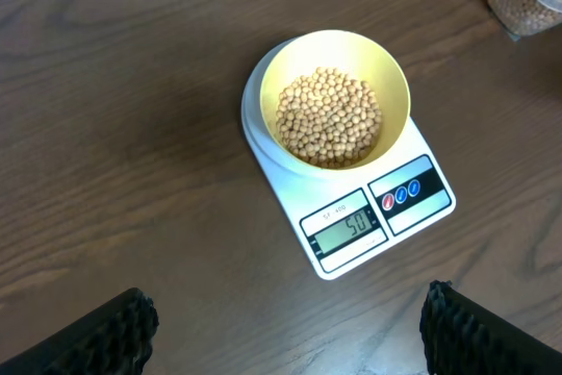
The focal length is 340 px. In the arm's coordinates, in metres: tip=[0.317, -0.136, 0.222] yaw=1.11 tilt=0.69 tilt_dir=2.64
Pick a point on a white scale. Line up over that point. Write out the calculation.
White scale: pixel (353, 215)
Going straight down, the gripper lands at: (277, 280)
Error right in the picture ≈ 0.068 m
Error up in the picture ≈ 0.059 m
Picture right, in the arm's axes = (cos(yaw), sin(yaw)) = (cos(1.11), sin(1.11)) = (0.445, 0.896)
Picture up, in the arm's axes = (-sin(yaw), cos(yaw)) = (-0.896, 0.445)
Move = error right * picture right + error up * picture up = 0.068 * (0.445, 0.896) + 0.059 * (-0.896, 0.445) = (-0.023, 0.087) m
Target = tip + move = (0.317, -0.136) + (-0.023, 0.087) = (0.294, -0.049) m
Length of the move = sqrt((-0.023)^2 + 0.087^2) = 0.090 m
Lined up already (within 0.02 m)? 0.090 >= 0.02, so no
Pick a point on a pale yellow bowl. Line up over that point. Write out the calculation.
Pale yellow bowl: pixel (330, 48)
Going straight down, the gripper lands at: (277, 280)
Error right in the picture ≈ 0.039 m
Error up in the picture ≈ 0.195 m
Picture right, in the arm's axes = (cos(yaw), sin(yaw)) = (cos(1.11), sin(1.11)) = (0.445, 0.896)
Picture up, in the arm's axes = (-sin(yaw), cos(yaw)) = (-0.896, 0.445)
Move = error right * picture right + error up * picture up = 0.039 * (0.445, 0.896) + 0.195 * (-0.896, 0.445) = (-0.157, 0.122) m
Target = tip + move = (0.317, -0.136) + (-0.157, 0.122) = (0.160, -0.014) m
Length of the move = sqrt((-0.157)^2 + 0.122^2) = 0.199 m
Lined up already (within 0.02 m)? 0.199 >= 0.02, so no
